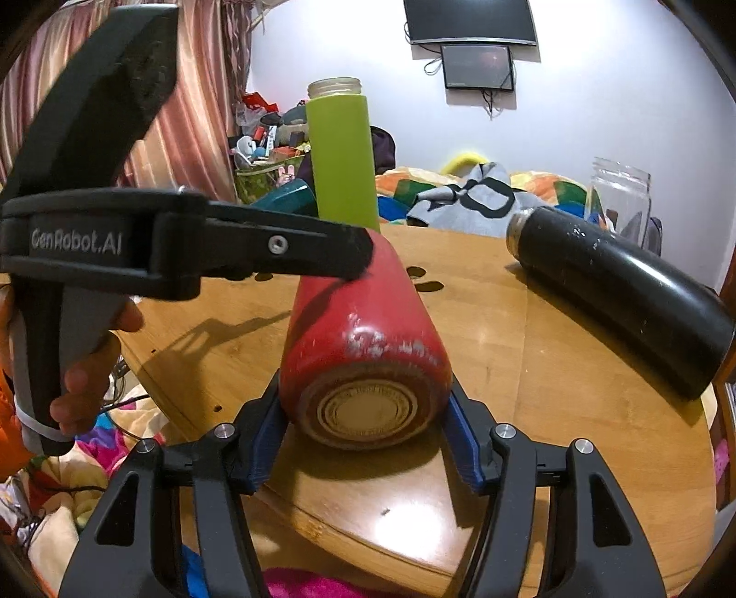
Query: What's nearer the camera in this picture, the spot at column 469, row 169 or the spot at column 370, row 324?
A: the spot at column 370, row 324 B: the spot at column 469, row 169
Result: A
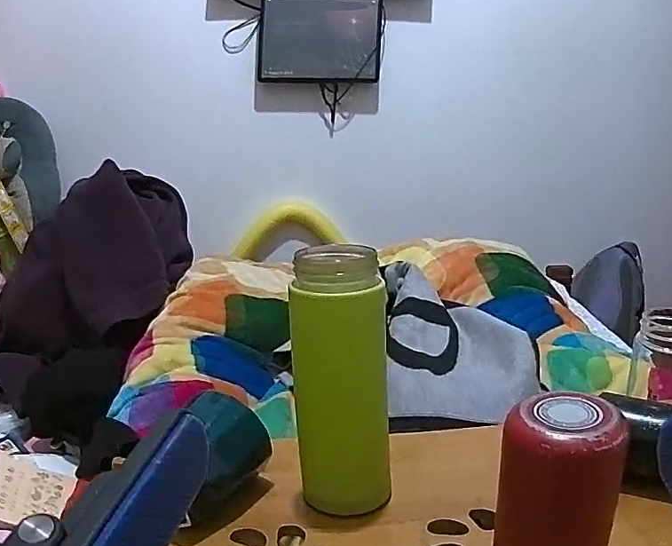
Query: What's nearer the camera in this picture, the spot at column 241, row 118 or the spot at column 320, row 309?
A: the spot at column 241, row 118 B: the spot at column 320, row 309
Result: B
